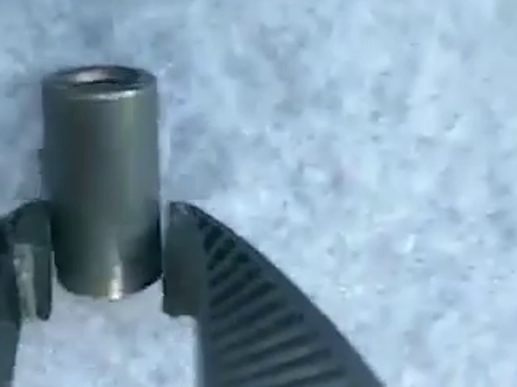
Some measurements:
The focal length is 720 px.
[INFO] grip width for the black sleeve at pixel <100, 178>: 1.8 cm
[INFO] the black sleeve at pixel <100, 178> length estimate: 3.7 cm
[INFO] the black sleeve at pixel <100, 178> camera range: 10.8 cm
